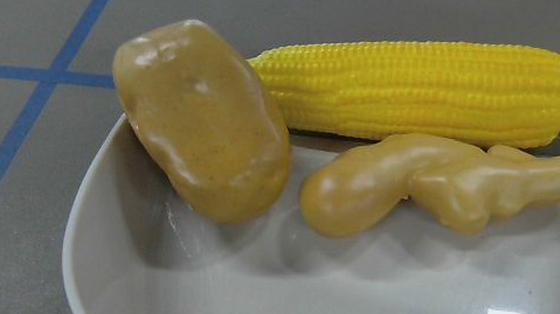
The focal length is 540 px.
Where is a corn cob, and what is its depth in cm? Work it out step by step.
Position in the image: (482, 95)
Endpoints: (434, 133), (439, 42)
Span in the image = sqrt((439 - 434)^2 + (133 - 42)^2) = 91 px
Physical span: about 4.5 cm
Distance from the camera = focal length * physical span / span in the image = 540 * 4.5 / 91 = 26.7 cm
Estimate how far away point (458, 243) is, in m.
0.252
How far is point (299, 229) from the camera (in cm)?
25.4
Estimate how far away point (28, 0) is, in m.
0.346
